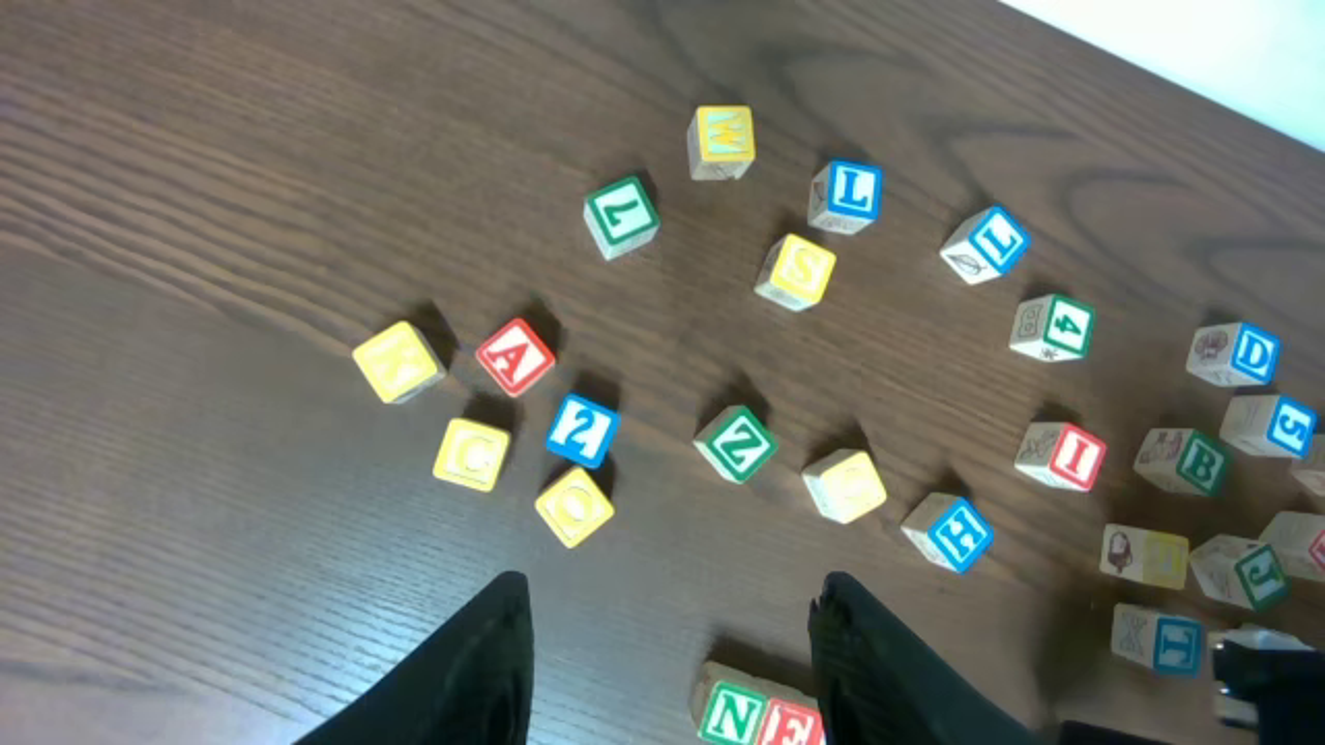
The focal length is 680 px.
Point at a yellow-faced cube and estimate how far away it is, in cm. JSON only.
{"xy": [572, 505], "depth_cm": 33.5}
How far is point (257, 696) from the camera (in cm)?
33.3
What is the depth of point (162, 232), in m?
0.341
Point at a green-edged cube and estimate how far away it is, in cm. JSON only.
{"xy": [617, 207], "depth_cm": 34.9}
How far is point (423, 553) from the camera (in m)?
0.351
